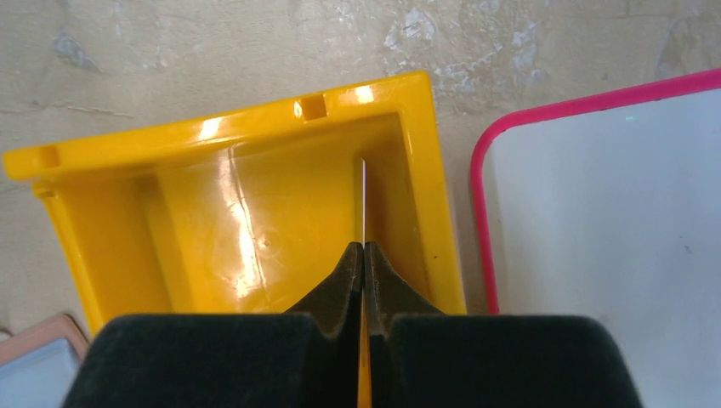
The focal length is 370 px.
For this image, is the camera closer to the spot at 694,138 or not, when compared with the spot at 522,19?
Yes.

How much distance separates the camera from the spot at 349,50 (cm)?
18.0 cm.

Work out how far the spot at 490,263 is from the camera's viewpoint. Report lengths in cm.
Close to 16.9 cm.

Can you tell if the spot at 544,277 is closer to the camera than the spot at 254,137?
No.

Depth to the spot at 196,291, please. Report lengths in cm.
It's roughly 20.7 cm from the lens.

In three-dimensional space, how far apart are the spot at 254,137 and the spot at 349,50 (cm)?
Roughly 9.1 cm.

